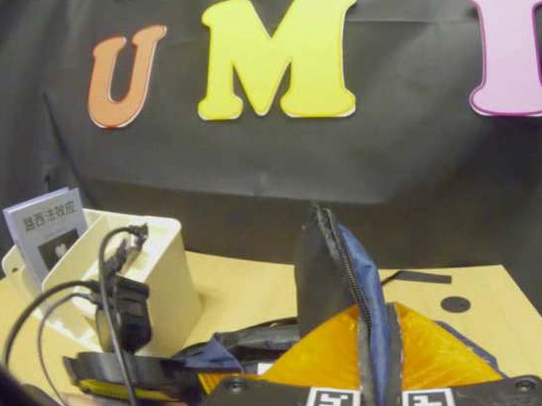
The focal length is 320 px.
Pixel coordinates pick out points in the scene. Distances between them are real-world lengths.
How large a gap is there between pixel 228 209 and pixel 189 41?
0.468 meters

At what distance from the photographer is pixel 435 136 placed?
0.502 metres

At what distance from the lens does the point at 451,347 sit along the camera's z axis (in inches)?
3.44

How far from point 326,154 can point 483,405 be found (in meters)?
0.583

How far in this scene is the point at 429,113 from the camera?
0.496 metres

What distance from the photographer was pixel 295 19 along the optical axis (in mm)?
567

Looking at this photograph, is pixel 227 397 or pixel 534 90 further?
pixel 534 90

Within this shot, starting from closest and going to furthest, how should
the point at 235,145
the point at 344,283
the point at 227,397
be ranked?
the point at 227,397, the point at 344,283, the point at 235,145

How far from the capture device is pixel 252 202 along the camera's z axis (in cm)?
69.8

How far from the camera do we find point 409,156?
1.756 feet

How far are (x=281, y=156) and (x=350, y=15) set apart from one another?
0.351m

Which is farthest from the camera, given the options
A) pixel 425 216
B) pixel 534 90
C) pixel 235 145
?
pixel 235 145

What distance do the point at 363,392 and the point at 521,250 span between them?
66.1cm

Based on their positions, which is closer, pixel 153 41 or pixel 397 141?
pixel 397 141

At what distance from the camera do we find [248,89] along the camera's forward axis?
0.653m

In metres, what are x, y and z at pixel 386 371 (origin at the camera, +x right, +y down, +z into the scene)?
(0.031, 0.060, 0.083)

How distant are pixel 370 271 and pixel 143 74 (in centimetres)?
84.5

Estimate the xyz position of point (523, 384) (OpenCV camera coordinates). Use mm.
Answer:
(59, 57, 52)

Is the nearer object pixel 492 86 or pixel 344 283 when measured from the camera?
pixel 344 283

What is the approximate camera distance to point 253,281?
0.676 meters

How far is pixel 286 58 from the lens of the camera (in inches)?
23.52

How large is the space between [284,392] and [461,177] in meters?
0.569

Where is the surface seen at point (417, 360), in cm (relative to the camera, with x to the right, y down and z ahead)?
(4.2, 5.9, 8.5)
